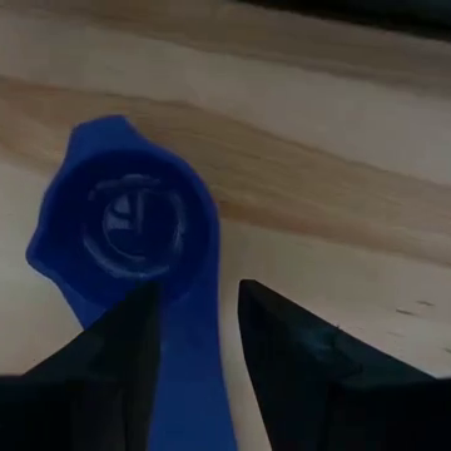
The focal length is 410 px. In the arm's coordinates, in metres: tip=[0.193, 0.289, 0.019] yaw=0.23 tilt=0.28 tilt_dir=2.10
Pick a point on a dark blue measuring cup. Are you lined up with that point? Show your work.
Dark blue measuring cup: pixel (128, 224)
Spot straight below the gripper: (205, 284)
Offset right in the picture ≈ -0.026 m
Offset up in the picture ≈ 0.018 m
Picture right, in the arm's axes = (cos(yaw), sin(yaw)) = (cos(0.23), sin(0.23)) = (0.974, 0.228)
Picture up, in the arm's axes = (-sin(yaw), cos(yaw)) = (-0.228, 0.974)
Move = offset right · picture right + offset up · picture up = -0.026 · (0.974, 0.228) + 0.018 · (-0.228, 0.974) = (-0.029, 0.012) m
Target = tip + move = (0.193, 0.289) + (-0.029, 0.012) = (0.164, 0.301) m
Length of the move = √((-0.029)² + 0.012²) = 0.031 m
Lined up (within 0.02 m)? 0.031 ≥ 0.02, so no
